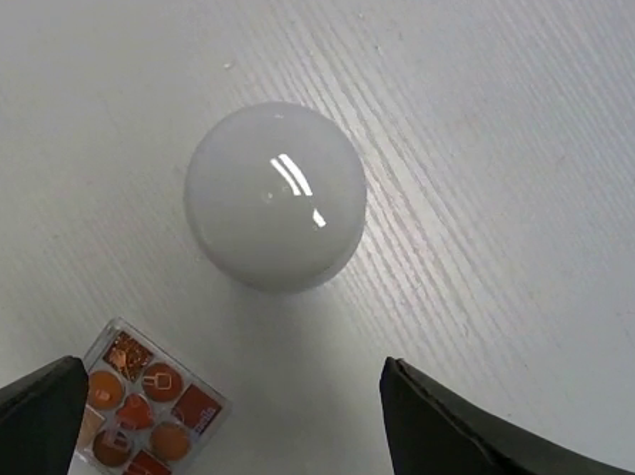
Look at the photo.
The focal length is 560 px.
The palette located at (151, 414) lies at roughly 270 mm from the camera.
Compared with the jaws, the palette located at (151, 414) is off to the left.
